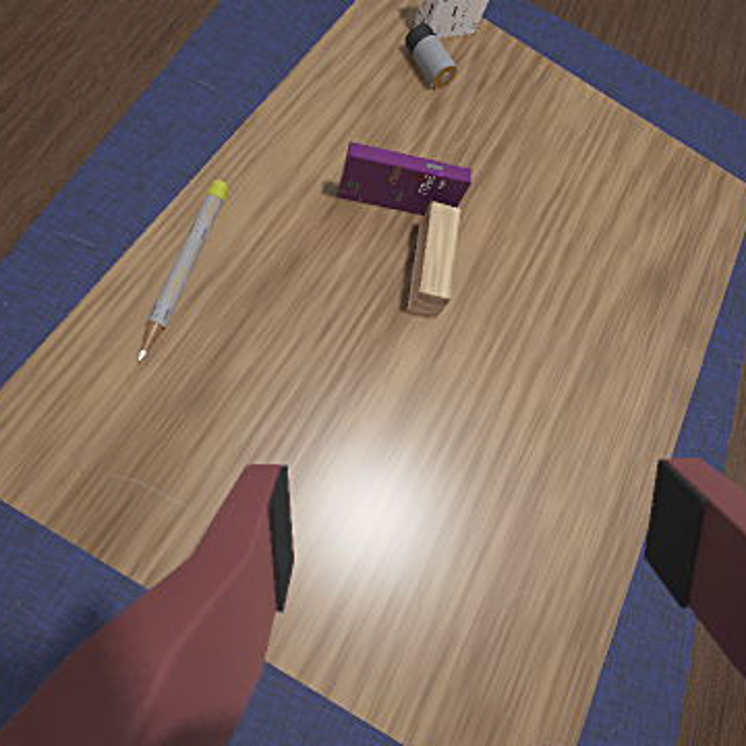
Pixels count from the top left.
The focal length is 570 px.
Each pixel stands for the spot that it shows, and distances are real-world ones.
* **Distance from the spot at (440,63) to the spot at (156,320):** 0.330m
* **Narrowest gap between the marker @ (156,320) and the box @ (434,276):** 0.150m
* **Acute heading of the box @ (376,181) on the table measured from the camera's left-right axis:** 5 degrees
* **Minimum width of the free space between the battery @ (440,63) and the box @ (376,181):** 0.119m
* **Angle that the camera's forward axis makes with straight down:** 23 degrees
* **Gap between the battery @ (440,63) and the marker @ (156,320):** 0.212m
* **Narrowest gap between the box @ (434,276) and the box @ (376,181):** 0.009m
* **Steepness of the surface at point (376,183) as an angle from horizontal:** 90 degrees
